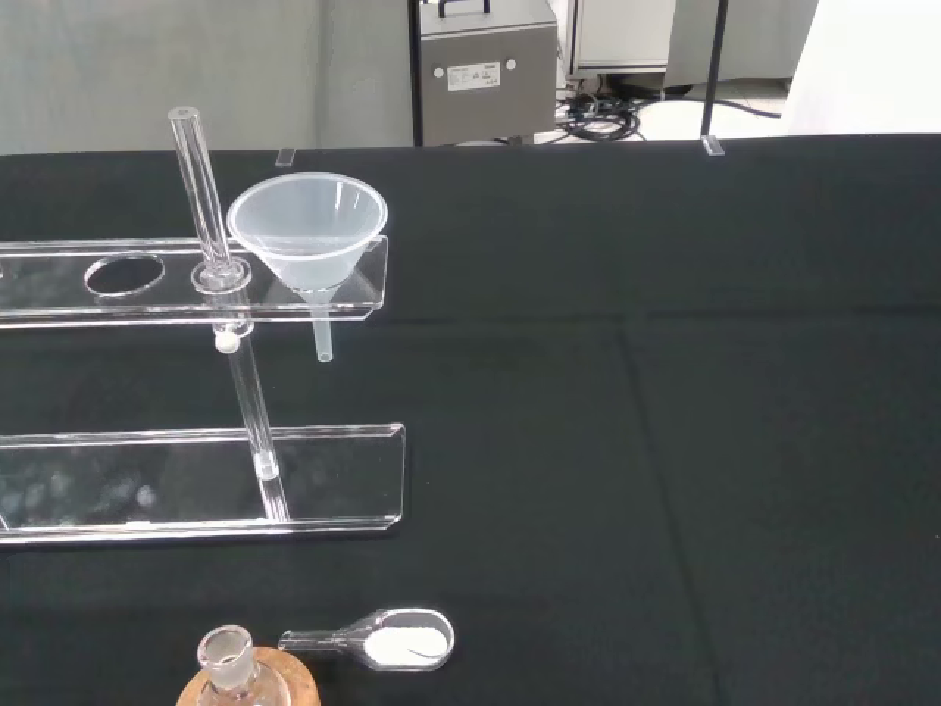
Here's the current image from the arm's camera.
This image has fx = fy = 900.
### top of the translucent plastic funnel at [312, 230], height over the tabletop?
Approx. 22.8 cm

